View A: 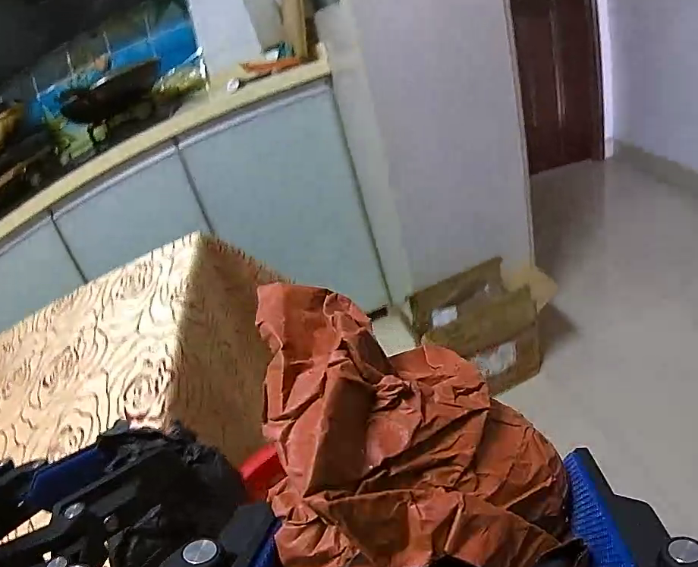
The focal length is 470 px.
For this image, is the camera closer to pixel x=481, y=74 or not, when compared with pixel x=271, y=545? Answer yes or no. No.
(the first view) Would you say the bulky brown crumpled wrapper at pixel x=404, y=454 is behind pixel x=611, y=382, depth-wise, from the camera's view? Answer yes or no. No.
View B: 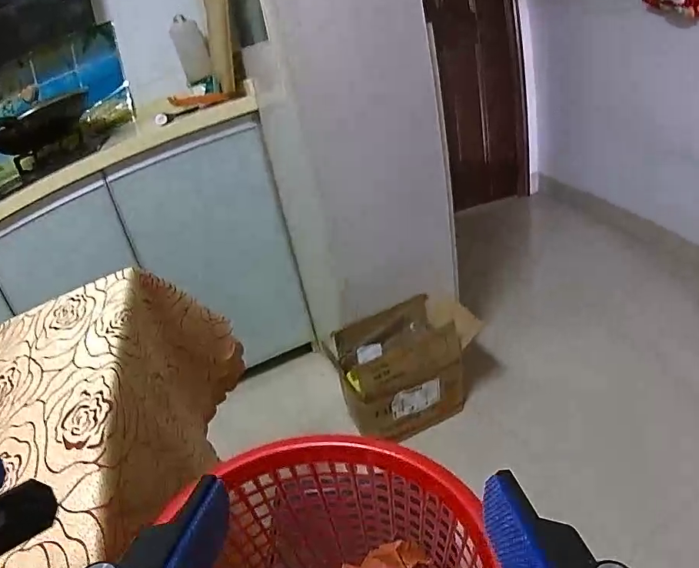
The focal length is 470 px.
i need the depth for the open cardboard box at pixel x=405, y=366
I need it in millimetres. 1011 millimetres.
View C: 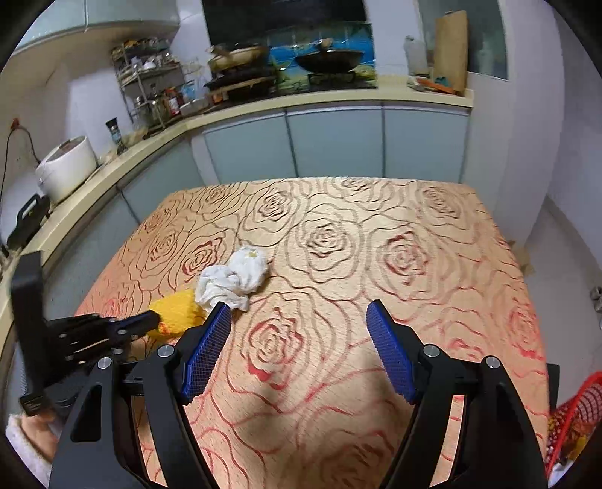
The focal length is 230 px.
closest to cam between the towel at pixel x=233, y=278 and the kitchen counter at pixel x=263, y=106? The towel.
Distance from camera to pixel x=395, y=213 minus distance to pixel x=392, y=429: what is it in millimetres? 178 millimetres.
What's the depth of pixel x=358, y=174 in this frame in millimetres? 896 millimetres.
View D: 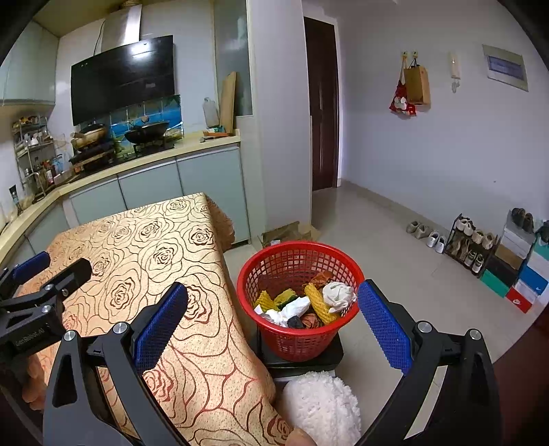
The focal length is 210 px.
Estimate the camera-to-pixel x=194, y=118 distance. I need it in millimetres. 1443 millimetres.
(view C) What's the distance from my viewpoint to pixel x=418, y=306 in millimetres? 196 millimetres.
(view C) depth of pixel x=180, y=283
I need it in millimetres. 269 millimetres.
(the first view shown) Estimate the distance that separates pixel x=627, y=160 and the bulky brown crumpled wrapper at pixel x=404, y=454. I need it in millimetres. 2364 millimetres.
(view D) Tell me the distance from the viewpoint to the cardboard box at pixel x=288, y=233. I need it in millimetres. 1255 millimetres.
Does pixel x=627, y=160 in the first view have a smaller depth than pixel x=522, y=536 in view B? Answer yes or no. No.
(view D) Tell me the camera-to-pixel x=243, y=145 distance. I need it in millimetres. 1149 millimetres.
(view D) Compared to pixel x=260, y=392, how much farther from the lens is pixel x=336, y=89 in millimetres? 1720 millimetres.
